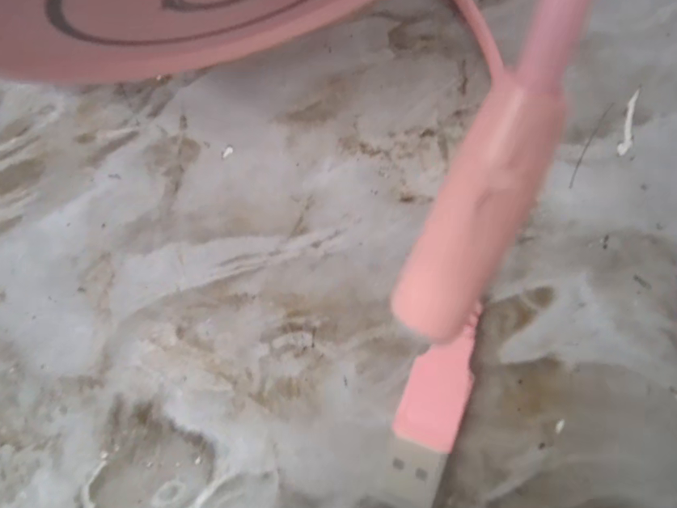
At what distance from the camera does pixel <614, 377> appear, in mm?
Roughly 125 millimeters.
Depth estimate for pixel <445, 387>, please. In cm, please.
Maybe 12.9 centimeters.
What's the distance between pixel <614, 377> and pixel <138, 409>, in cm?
Close to 12.1 centimeters.
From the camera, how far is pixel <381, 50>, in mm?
Estimated at 170 millimeters.
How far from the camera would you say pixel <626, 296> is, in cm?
Somewhere near 13.1 centimeters.
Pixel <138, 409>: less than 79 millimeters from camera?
No.
